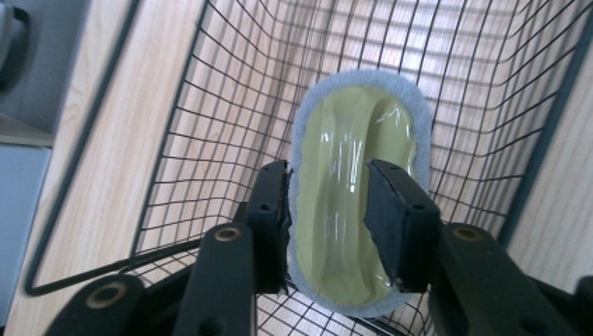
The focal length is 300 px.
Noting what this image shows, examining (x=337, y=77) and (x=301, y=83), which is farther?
(x=301, y=83)

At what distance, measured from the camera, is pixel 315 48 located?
8.04 inches

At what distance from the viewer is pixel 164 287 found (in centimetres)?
6.2

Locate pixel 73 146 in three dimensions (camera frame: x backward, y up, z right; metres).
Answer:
(-0.297, 0.022, -0.220)

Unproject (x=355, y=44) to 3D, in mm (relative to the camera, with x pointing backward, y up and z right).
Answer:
(-194, 80, 38)

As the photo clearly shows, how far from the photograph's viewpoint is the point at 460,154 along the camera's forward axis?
0.170 meters

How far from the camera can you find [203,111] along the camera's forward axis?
0.238 m

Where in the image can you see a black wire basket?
(210,140)

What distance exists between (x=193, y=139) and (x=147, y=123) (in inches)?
2.20

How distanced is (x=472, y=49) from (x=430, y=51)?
2.2 centimetres

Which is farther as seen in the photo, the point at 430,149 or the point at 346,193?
the point at 430,149

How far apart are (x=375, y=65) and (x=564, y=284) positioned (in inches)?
6.08

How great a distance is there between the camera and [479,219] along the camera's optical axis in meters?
0.166

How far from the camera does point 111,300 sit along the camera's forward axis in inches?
2.14

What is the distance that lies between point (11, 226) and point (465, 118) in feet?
4.867

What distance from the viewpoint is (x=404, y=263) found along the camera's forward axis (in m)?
0.076

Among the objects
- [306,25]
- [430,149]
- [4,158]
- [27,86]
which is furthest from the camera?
[27,86]

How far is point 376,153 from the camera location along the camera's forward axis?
0.152 meters
